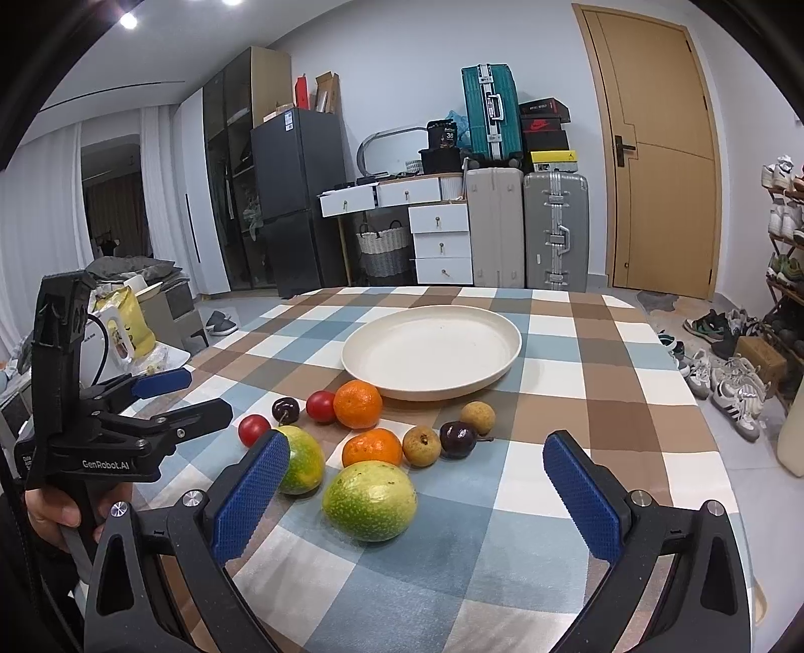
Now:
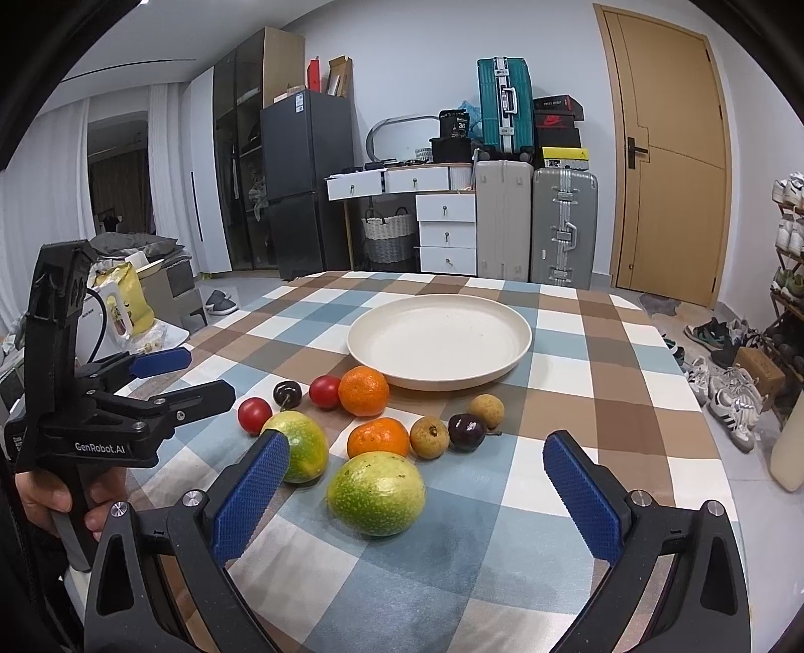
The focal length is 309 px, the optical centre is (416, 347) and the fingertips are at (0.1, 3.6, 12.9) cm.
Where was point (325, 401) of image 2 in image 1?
[321, 416]
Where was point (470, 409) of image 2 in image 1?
[461, 416]
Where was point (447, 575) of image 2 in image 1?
[442, 578]
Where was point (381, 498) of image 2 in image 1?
[372, 505]
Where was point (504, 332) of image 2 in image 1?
[495, 339]
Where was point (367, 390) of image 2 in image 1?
[360, 403]
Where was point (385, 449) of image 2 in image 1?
[378, 458]
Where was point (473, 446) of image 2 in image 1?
[464, 453]
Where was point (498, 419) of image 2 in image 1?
[489, 425]
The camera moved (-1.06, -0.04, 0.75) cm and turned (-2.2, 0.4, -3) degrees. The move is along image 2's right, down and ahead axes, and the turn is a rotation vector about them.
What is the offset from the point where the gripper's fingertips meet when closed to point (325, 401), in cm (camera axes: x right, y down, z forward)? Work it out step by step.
Match in image 1: (321, 416)
Lens distortion: small
Corrected for the turn = (321, 416) rotated by (2.2, -0.4, 3) degrees = (316, 399)
Parallax in x = 316 - 325 = -9 px, too small to triangulate
Estimated depth ~ 26.0 cm
Right of the camera ~ -8.0 cm
Down from the camera ~ 4.7 cm
Offset = (right, down, depth) - fingertips = (-8.0, 4.7, 26.0) - (0.1, 3.6, 12.9) = (-8.1, 1.1, 13.1) cm
Is that point where the fingertips would close? no
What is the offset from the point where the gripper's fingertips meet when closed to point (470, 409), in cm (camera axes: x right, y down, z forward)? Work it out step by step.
Match in image 1: (461, 416)
Lens distortion: small
Corrected for the turn = (461, 416) rotated by (2.2, -0.4, 3) degrees = (455, 406)
Parallax in x = 455 - 470 = -15 px
Pixels from centre = 455 - 416 = 39 px
Depth = (focal length * move right - pixels from centre * move ahead) / parallax = (309 * (-1.06) - 39 * 0.75) / (-15) = (-327.54 - 29.25) / (-15) = -356.79 / (-15) = 23.8 cm
Right of the camera = (x - centre x) * depth / focal length = (470 - 416) * 23.8 / 309 = 4.2 cm
Down from the camera = (y - centre y) * depth / focal length = (409 - 347) * 23.8 / 309 = 4.8 cm
Offset = (right, down, depth) - fingertips = (4.2, 4.8, 23.8) - (0.1, 3.6, 12.9) = (4.1, 1.2, 10.9) cm
Is that point where the fingertips would close? no
